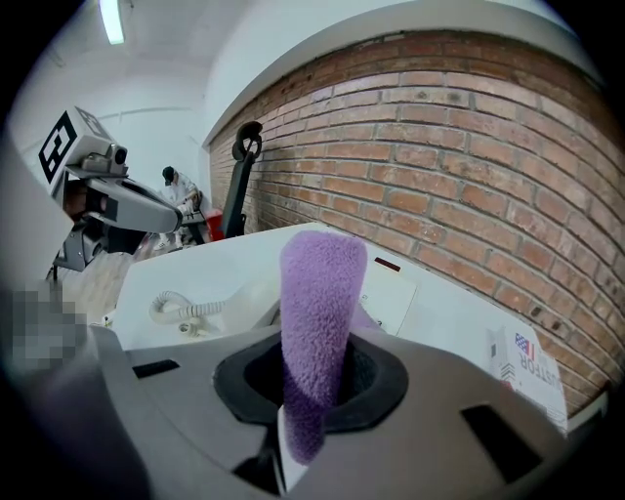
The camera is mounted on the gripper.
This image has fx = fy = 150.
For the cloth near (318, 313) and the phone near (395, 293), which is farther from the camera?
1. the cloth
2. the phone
2
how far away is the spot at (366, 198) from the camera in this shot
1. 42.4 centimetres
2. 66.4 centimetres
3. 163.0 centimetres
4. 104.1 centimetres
1
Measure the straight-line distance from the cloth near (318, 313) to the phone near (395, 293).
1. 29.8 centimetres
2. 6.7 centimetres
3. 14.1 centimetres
3
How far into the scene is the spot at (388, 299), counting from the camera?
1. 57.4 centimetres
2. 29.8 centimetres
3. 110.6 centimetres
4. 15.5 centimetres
4
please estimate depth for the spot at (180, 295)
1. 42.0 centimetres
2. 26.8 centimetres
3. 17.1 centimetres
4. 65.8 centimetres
3
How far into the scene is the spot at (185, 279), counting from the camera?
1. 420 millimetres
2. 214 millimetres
2
